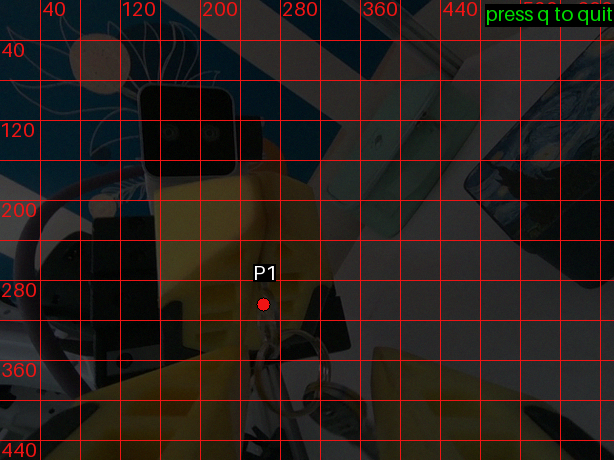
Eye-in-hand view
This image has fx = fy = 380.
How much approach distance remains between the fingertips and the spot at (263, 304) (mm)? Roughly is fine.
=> About 19 millimeters.
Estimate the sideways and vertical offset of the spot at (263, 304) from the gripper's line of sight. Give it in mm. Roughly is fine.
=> Left 14 millimeters, up 4 millimeters.
